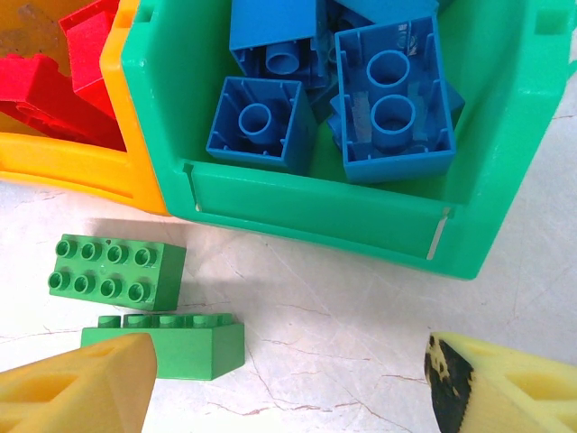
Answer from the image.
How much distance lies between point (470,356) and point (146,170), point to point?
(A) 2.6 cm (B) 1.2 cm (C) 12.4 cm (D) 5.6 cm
C
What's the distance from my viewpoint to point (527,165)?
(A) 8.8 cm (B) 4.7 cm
A
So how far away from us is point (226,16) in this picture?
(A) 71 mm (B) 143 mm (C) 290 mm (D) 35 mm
B
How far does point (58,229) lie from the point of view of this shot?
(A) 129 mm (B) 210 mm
B
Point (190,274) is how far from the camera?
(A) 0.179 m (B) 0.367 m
A
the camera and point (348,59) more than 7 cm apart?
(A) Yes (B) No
A
